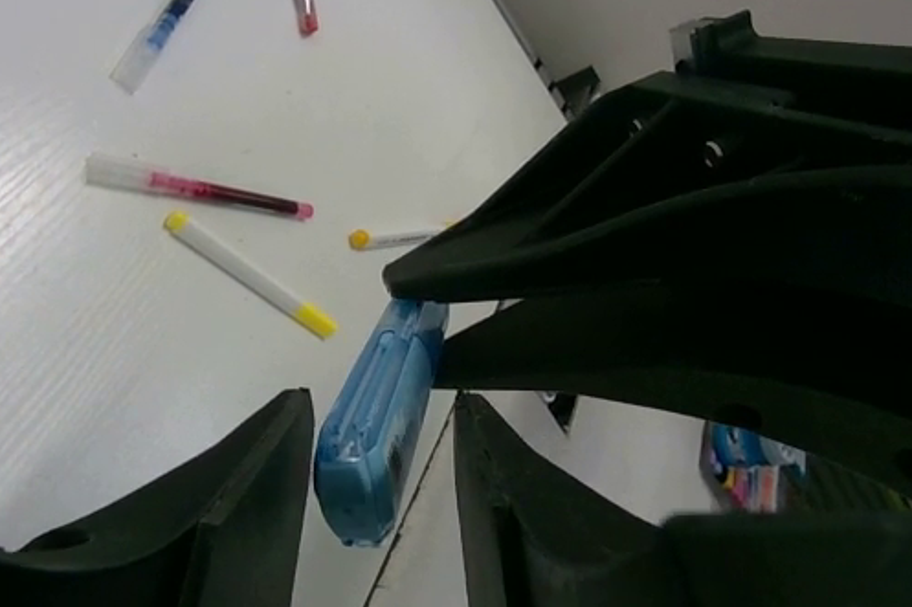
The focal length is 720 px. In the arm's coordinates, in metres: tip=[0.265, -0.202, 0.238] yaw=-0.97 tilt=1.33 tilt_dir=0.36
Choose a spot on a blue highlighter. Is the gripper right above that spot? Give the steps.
Blue highlighter: at (382, 400)
Spot straight below the gripper: (376, 407)
Gap right in the picture ≈ -0.007 m
Gap up in the picture ≈ -0.001 m
Picture right, in the arm's axes = (cos(yaw), sin(yaw)) = (cos(-0.97), sin(-0.97)) = (0.565, -0.825)
Picture up, in the arm's axes = (-sin(yaw), cos(yaw)) = (0.825, 0.565)
Move = gap right × picture right + gap up × picture up = -0.007 × (0.565, -0.825) + (-0.001) × (0.825, 0.565) = (-0.005, 0.005) m
Target = tip + move = (0.265, -0.202) + (-0.005, 0.005) = (0.260, -0.197) m
Length of the move = √((-0.005)² + 0.005²) = 0.007 m
Lined up (within 0.02 m)? 0.007 < 0.02, so yes
